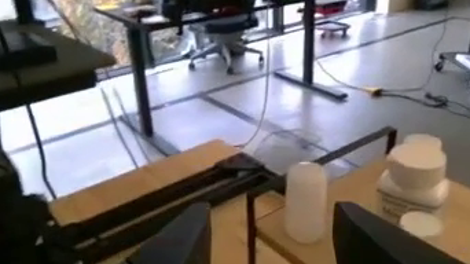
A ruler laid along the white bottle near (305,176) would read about 0.067 meters.
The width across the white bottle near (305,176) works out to 0.032 meters.
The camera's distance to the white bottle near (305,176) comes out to 0.356 meters.
